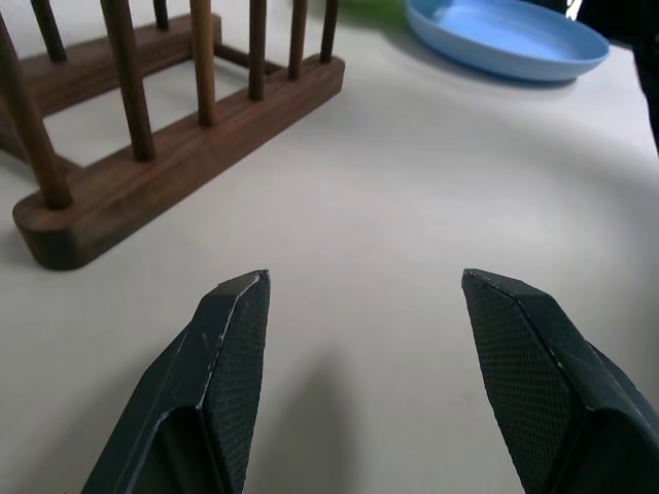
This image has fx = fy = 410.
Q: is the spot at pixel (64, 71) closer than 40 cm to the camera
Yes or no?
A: Yes
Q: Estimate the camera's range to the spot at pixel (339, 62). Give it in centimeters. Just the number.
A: 26
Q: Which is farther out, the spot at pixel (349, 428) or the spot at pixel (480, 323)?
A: spot at pixel (349, 428)
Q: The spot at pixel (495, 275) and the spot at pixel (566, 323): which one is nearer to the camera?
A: spot at pixel (566, 323)
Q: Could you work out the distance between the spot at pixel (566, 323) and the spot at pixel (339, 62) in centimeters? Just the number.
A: 23
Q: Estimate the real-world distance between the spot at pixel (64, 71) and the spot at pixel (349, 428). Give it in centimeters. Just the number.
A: 23
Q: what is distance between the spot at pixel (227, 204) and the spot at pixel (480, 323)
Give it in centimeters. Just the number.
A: 13
